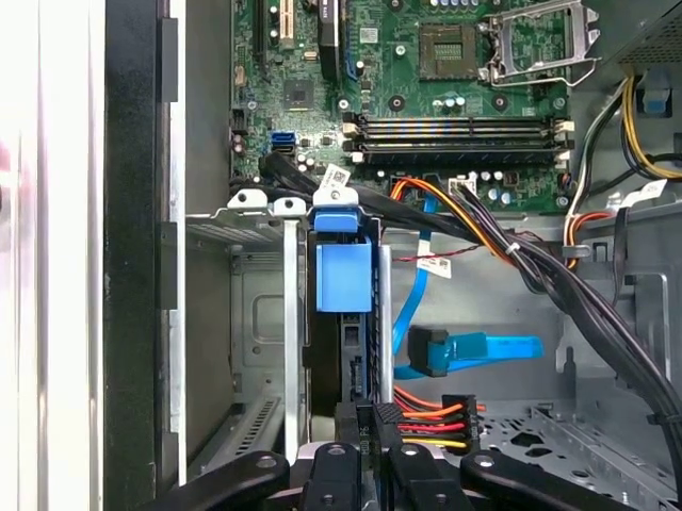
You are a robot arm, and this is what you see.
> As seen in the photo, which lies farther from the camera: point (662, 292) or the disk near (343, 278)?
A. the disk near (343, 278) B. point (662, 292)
B
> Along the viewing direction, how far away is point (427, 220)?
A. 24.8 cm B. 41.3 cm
A
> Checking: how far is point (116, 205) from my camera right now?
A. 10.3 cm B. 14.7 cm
B
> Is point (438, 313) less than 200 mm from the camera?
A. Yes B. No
B
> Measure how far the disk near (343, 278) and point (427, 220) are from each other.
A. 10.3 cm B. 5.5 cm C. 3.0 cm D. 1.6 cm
A
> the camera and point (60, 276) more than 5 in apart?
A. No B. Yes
B
